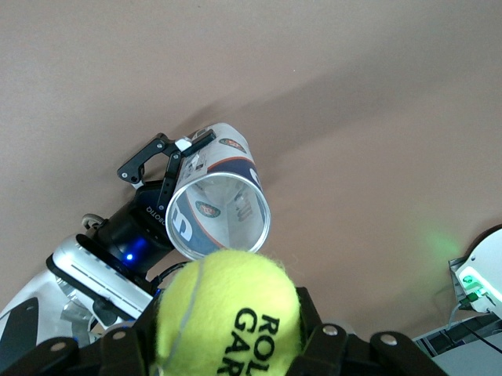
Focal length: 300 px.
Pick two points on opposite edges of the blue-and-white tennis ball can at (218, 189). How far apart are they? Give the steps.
True size ≈ 7.1 cm
Edge pixels: (174, 195), (259, 184)
Size in the image = √((259 − 174)² + (195 − 184)²) = 86 px
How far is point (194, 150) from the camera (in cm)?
31.5
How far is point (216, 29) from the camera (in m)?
0.345
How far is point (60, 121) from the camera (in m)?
0.367
